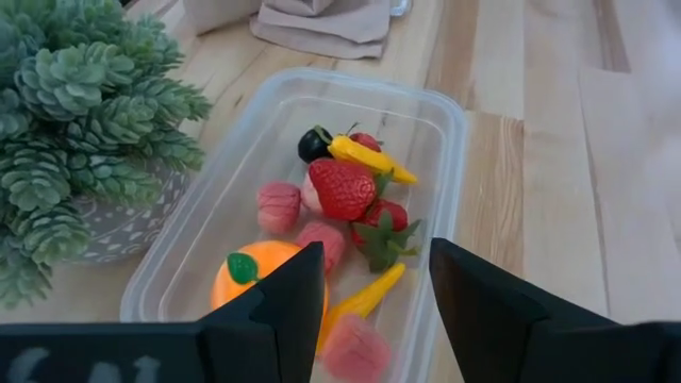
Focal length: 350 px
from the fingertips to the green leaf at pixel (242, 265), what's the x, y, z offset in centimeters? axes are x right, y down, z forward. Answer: (-5.4, 1.1, 3.9)
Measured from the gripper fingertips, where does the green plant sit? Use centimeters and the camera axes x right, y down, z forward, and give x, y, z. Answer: (-10.1, -5.1, 1.6)
